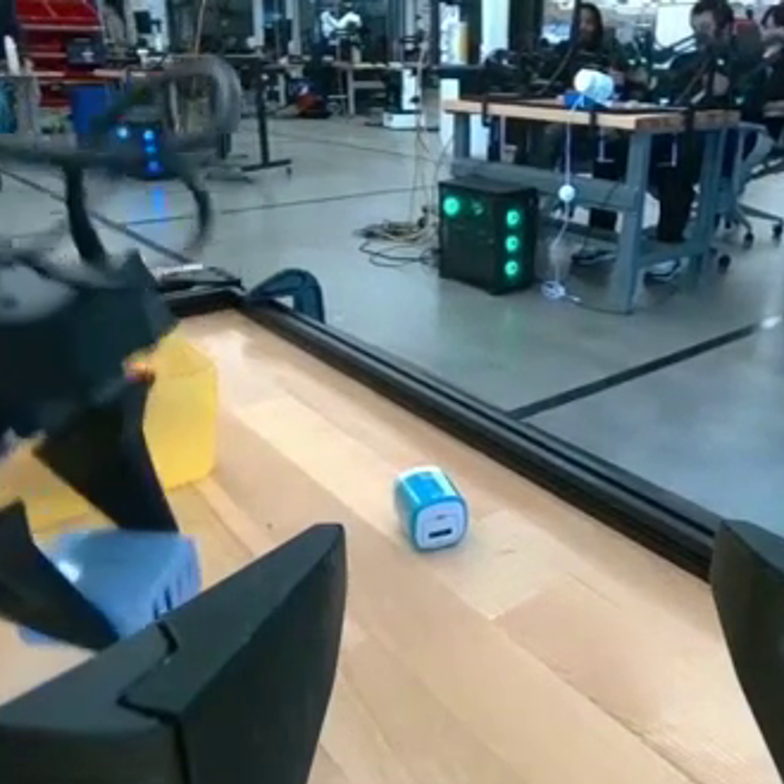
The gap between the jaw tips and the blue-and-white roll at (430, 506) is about 27 cm.
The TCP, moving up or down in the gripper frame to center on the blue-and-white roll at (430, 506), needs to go 12 cm down.
